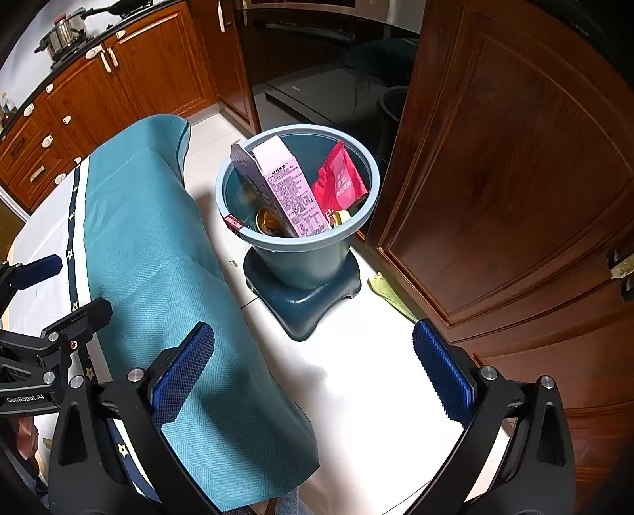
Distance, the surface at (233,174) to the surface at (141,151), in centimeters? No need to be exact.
17 cm
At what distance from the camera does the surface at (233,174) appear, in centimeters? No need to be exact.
35 cm
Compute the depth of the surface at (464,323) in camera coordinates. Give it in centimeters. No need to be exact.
44 cm
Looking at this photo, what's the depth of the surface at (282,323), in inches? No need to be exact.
23 in
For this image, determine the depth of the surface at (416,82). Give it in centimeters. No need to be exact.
23 cm
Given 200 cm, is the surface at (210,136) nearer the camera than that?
yes
